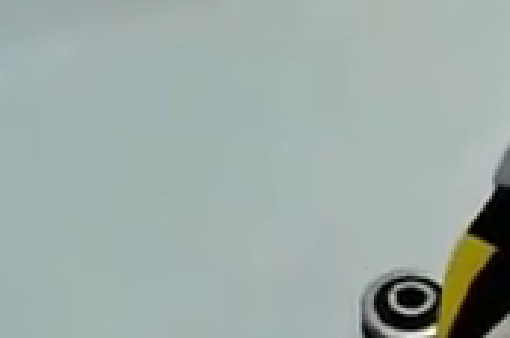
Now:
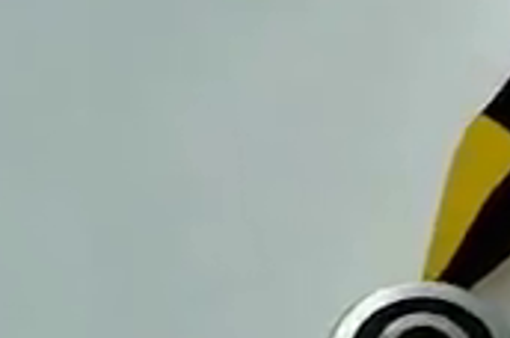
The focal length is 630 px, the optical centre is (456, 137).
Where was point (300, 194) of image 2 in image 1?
[356, 224]
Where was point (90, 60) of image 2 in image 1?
[217, 136]
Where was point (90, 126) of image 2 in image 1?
[222, 177]
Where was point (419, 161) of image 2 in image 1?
[428, 211]
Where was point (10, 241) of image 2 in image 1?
[170, 239]
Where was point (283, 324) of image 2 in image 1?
[340, 289]
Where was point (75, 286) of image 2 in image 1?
[216, 264]
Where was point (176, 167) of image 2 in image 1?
[280, 205]
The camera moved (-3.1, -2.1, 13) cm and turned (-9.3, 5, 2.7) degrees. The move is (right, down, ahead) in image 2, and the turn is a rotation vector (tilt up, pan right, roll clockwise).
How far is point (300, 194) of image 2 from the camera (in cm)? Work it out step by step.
Same point in image 1: (356, 224)
Lens distortion: small
With the camera's turn undone = (356, 224) rotated by (9.3, -5, -2.7) degrees = (302, 128)
Disparity in y = 128 - 194 = -66 px
Pixels from centre = 128 - 137 = -9 px
Depth = (focal length · move down - pixels from centre · move ahead) / disparity = (630 · (-2.1) - (-9) · 13) / (-66) = (-1323 - (-117)) / (-66) = -1206 / (-66) = 18.3 cm
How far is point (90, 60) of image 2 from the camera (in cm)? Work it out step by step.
Same point in image 1: (217, 136)
Lens distortion: too large to triangulate
Depth ≈ 23.7 cm
